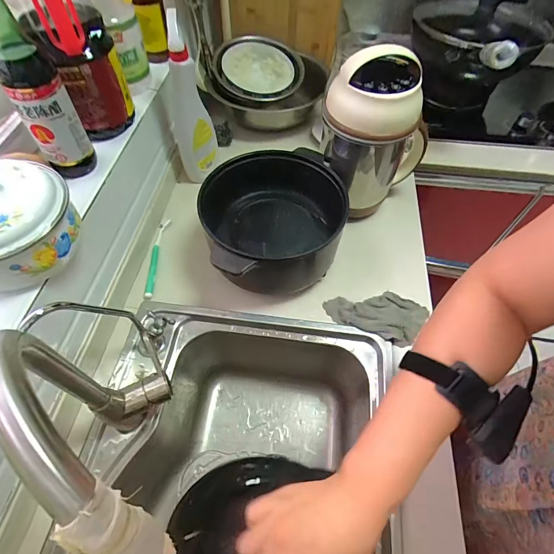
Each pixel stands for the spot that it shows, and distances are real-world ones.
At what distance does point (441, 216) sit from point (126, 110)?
85.3 centimetres

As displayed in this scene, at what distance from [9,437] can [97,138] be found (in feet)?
1.781

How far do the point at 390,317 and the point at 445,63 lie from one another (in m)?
0.624

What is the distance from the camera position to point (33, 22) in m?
0.462

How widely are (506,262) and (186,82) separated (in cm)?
61.9

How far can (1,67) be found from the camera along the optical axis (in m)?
0.405

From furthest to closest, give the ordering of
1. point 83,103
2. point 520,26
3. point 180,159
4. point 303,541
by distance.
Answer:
point 520,26
point 180,159
point 83,103
point 303,541

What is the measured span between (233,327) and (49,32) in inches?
19.68

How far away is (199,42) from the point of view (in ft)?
2.909

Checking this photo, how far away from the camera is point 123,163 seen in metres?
0.734

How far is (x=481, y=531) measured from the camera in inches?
20.04

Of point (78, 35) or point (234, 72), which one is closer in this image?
point (78, 35)

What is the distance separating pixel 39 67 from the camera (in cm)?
42.6

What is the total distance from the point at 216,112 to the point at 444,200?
665mm

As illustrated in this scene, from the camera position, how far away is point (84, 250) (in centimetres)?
74.4

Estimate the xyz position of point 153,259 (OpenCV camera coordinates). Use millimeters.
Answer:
(-237, -33, 650)

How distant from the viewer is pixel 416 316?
589 mm

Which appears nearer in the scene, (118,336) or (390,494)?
(390,494)

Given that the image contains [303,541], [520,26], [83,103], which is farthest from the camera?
[520,26]

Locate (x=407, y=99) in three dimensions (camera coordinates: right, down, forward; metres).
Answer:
(0.197, -0.270, 0.515)

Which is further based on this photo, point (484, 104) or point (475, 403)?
point (484, 104)

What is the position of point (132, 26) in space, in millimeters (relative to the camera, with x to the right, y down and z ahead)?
(-262, -455, 618)

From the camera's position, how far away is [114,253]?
2.599 feet
